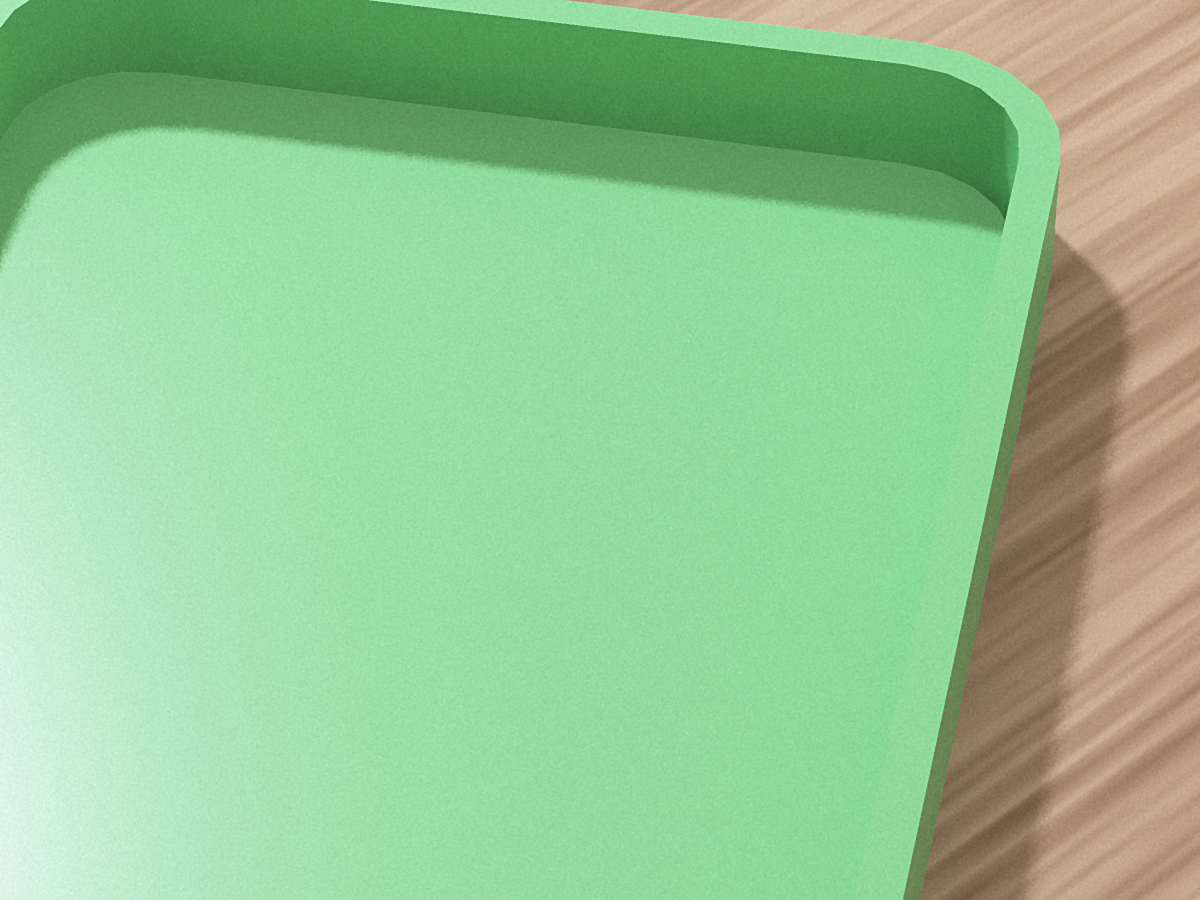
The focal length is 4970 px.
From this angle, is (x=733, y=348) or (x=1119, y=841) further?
(x=733, y=348)

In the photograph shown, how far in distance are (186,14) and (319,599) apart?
0.162 metres

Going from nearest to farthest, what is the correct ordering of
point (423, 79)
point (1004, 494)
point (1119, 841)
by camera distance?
point (1119, 841), point (1004, 494), point (423, 79)

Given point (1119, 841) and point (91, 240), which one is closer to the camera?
point (1119, 841)

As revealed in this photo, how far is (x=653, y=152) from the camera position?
39.00 inches

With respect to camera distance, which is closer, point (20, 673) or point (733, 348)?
point (20, 673)

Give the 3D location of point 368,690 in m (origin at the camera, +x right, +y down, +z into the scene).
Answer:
(-0.041, 0.042, 0.872)

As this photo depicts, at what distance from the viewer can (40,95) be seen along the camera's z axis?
1.004m

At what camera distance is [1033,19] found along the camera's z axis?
1.031 m

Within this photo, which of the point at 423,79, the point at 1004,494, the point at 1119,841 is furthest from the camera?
the point at 423,79

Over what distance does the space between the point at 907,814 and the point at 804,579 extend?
89 millimetres

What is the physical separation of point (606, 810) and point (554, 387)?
0.113 m

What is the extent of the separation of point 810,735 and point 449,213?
162 mm

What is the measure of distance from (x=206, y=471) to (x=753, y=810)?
0.133m

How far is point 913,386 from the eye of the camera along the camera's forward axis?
36.83 inches

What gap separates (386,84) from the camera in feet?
3.284

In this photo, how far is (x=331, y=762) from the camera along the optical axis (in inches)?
33.77

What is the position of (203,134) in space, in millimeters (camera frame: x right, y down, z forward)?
(-79, -63, 995)

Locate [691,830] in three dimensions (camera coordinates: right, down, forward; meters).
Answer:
(0.016, 0.065, 0.845)

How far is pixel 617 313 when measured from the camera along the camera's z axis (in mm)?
952

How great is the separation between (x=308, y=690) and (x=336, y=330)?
0.328ft

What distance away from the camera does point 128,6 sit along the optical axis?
3.281 feet

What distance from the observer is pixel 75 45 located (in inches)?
39.49
